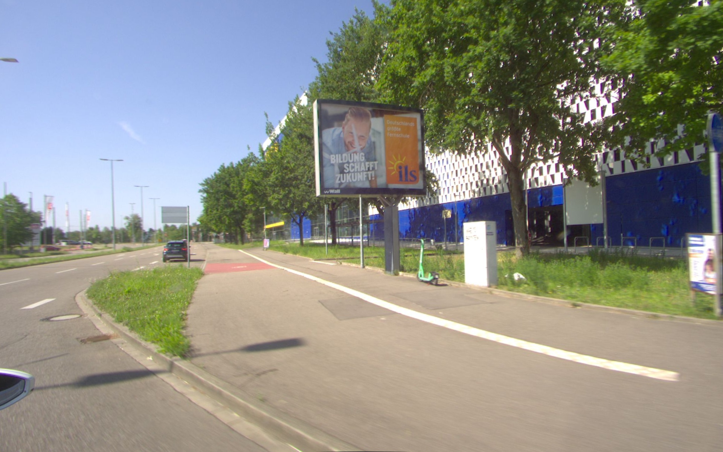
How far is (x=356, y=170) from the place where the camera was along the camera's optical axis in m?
11.7

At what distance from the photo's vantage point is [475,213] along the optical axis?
36227 mm

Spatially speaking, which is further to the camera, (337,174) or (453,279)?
(337,174)

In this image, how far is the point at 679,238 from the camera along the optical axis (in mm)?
21332

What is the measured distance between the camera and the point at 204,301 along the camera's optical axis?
836 centimetres

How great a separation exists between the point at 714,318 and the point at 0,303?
14.8 meters

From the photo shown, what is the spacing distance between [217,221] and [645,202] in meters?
67.2

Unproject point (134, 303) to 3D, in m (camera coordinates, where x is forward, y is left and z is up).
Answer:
(7.76, 4.76, -1.41)

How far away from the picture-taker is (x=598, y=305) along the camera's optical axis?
647 centimetres

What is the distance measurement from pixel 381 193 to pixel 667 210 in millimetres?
20129

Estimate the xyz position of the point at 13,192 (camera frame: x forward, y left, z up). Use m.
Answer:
(62.57, 59.01, 6.56)

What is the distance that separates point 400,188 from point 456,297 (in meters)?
5.28

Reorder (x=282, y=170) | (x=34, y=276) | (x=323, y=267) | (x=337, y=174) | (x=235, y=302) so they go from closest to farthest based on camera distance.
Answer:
(x=235, y=302)
(x=337, y=174)
(x=323, y=267)
(x=34, y=276)
(x=282, y=170)

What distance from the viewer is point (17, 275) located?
56.7 ft

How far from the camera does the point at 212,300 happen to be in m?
8.39

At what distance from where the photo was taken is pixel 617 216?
24.4 m

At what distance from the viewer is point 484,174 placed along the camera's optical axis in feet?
115

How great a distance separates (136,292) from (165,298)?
5.09ft

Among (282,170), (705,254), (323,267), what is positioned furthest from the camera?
(282,170)

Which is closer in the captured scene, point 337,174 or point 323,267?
point 337,174

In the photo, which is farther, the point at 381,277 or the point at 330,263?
the point at 330,263

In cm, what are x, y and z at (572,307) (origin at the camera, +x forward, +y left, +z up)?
(658, -375, -127)

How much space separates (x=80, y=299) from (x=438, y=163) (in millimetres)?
36239
